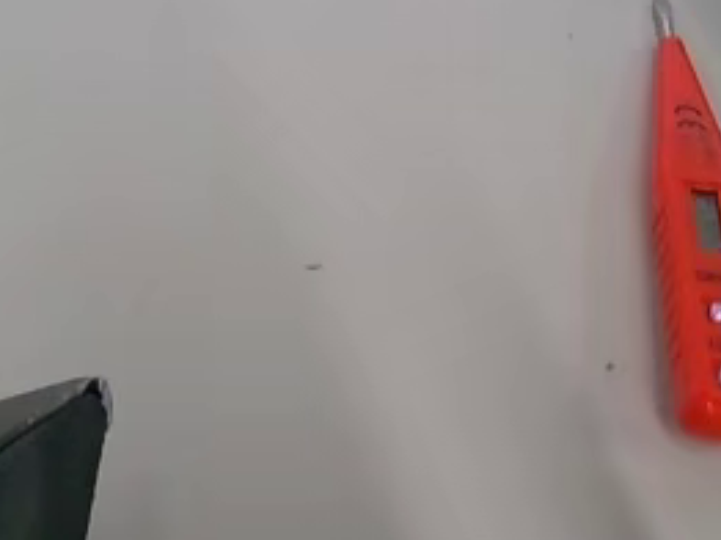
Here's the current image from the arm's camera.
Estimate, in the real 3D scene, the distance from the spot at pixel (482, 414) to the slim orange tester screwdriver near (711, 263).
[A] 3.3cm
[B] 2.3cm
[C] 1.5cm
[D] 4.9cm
D
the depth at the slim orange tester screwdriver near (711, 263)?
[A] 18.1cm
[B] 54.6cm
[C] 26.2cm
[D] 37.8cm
A
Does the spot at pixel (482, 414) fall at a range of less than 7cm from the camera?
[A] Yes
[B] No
B
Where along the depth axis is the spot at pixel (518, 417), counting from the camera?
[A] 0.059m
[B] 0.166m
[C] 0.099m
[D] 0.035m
B
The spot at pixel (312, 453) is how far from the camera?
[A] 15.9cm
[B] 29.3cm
A
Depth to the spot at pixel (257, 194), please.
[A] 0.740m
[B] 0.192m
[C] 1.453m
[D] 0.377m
B
